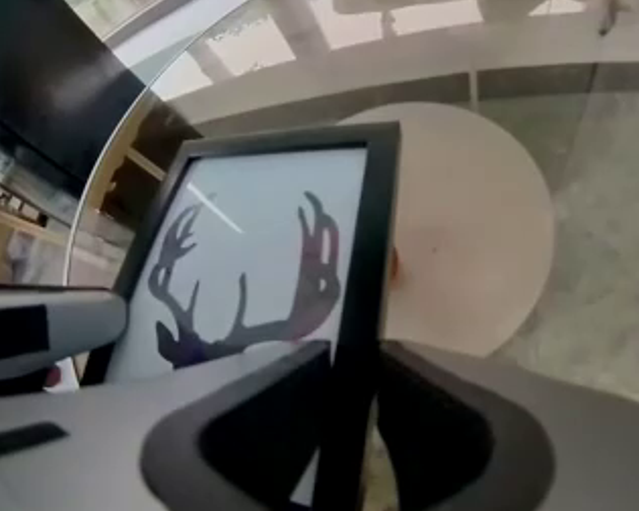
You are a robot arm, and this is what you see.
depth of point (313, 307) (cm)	13
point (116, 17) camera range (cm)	103
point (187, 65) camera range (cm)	37
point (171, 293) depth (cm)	16
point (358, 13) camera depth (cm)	34
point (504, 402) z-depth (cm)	6
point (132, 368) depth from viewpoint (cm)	16
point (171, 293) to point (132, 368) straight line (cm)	5
